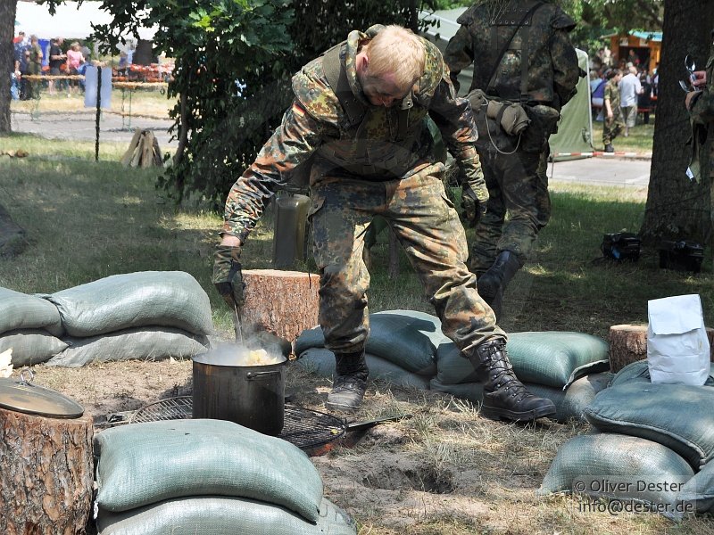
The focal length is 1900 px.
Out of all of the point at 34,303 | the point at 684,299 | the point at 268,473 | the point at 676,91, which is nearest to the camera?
the point at 268,473

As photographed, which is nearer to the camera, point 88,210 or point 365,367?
point 365,367

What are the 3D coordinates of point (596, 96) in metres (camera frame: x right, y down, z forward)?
(6.72, -4.80, 53.44)

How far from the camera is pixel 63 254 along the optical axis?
16.0m

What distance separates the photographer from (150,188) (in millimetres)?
23766

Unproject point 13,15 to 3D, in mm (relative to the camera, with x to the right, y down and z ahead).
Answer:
(-6544, -4808, 36312)

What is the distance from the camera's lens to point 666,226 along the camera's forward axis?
1806cm

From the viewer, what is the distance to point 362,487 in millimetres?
7359

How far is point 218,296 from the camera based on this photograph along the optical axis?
1342 cm

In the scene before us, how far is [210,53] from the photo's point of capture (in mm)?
14086

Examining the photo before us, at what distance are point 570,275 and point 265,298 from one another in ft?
18.5

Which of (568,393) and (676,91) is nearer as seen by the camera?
(568,393)

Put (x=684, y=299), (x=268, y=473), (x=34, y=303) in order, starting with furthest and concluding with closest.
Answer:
(x=34, y=303) → (x=684, y=299) → (x=268, y=473)

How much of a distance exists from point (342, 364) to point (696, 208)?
353 inches

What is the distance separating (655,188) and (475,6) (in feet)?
20.9

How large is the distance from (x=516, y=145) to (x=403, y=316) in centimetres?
162

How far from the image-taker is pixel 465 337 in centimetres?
875

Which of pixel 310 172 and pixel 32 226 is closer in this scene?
pixel 310 172

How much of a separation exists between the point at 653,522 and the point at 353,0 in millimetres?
9746

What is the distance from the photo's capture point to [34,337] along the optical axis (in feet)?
33.0

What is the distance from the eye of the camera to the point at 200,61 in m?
15.6

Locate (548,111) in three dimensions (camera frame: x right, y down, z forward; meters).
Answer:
(1.16, -0.95, 11.56)

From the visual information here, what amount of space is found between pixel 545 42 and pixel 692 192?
6444 mm
